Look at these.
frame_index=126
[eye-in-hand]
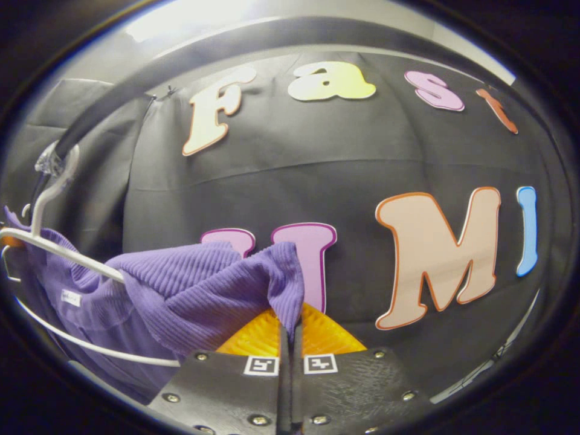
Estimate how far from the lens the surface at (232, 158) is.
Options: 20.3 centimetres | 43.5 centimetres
43.5 centimetres
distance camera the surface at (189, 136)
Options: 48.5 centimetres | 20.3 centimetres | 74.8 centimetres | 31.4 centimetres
48.5 centimetres
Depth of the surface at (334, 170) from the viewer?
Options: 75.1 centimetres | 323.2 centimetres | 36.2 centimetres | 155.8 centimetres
36.2 centimetres
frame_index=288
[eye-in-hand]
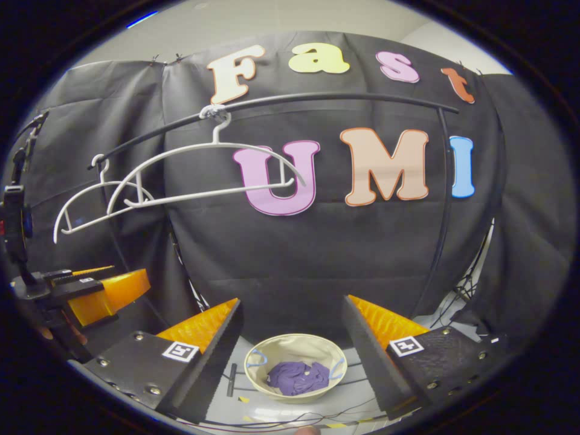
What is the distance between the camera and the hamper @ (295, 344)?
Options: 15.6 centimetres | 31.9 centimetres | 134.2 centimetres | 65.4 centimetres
65.4 centimetres
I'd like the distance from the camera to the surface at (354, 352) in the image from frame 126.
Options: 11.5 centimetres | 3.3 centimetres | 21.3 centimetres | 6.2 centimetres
6.2 centimetres
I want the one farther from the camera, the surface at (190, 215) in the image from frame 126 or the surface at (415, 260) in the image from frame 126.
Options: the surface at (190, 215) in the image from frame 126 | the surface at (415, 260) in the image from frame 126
the surface at (190, 215) in the image from frame 126
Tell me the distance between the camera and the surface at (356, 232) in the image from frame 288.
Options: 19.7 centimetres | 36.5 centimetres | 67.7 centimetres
67.7 centimetres
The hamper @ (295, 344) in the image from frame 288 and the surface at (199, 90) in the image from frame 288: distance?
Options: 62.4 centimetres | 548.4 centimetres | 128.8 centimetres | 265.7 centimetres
128.8 centimetres
